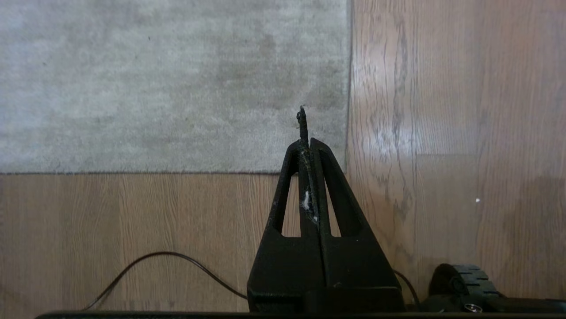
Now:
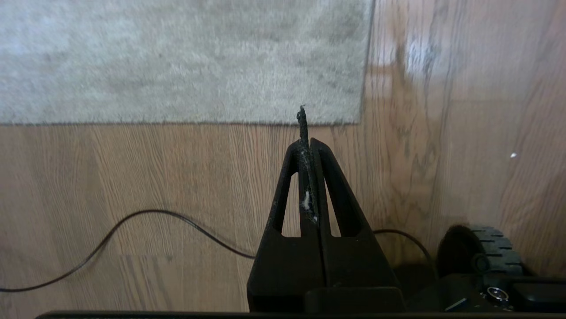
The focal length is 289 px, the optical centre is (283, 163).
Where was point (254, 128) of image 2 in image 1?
[258, 177]
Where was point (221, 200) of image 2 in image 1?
[226, 242]
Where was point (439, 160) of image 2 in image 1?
[416, 204]
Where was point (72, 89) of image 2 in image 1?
[111, 144]
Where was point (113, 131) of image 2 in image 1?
[139, 179]
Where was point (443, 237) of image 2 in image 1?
[431, 279]
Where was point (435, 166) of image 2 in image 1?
[413, 210]
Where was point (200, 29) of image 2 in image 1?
[219, 100]
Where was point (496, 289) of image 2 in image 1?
[472, 305]
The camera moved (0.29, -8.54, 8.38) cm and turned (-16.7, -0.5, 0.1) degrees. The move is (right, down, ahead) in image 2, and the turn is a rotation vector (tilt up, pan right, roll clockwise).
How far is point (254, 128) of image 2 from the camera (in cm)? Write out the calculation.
Same point in image 1: (258, 177)
Lens distortion: small
Without the rotation = (258, 177) rotated by (16.7, 0.5, -0.1) degrees = (260, 91)
Shift in y = 91 - 128 = -37 px
Pixels from centre = 91 - 163 = -72 px
Depth = (focal length * move down - pixels from centre * move ahead) / shift = (289 * (-8.54) - (-72) * 8.38) / (-37) = (-2468.06 - (-603.36)) / (-37) = -1864.7 / (-37) = 50.4 cm
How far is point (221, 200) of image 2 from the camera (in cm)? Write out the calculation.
Same point in image 1: (226, 242)
Lens distortion: small
Without the rotation = (226, 242) rotated by (16.7, 0.5, -0.1) degrees = (231, 156)
Shift in y = 156 - 200 = -44 px
Pixels from centre = 156 - 163 = -7 px
Depth = (focal length * move down - pixels from centre * move ahead) / shift = (289 * (-8.54) - (-7) * 8.38) / (-44) = (-2468.06 - (-58.66)) / (-44) = -2409.4 / (-44) = 54.8 cm
